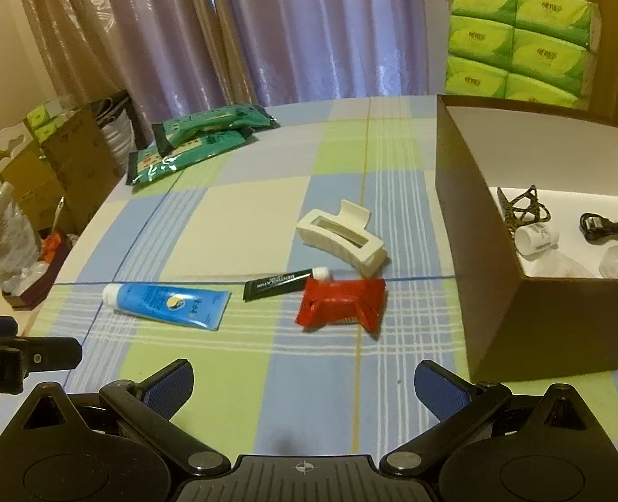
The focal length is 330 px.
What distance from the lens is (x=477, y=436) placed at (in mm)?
65

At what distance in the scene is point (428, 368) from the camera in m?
0.117

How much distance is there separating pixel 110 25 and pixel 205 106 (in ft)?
2.190

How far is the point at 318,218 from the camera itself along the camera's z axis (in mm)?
334

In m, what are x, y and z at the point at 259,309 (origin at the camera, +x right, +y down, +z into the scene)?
(-0.045, 0.052, 0.301)

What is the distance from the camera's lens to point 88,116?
1070mm

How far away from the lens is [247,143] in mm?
540

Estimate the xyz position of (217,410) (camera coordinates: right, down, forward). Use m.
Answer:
(-0.070, 0.121, 0.233)

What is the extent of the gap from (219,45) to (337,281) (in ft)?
4.465

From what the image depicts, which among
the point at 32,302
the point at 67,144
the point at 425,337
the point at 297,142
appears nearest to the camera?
the point at 425,337

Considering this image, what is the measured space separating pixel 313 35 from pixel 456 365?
55.50 inches

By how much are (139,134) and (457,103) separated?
1589 millimetres

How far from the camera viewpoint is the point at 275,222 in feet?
1.252

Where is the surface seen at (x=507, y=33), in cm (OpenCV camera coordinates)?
(32.3, -36.7, 40.1)

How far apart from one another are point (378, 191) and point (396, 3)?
1.170m

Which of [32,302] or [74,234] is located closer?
[32,302]

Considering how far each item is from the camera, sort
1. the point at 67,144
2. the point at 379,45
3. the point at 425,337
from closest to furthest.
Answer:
the point at 425,337 < the point at 67,144 < the point at 379,45

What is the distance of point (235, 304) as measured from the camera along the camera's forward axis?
1.012ft

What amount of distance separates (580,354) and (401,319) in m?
0.149

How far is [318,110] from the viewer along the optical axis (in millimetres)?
601

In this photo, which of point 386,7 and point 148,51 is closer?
point 386,7

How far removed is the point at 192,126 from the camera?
0.525 meters

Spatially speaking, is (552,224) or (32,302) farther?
(32,302)
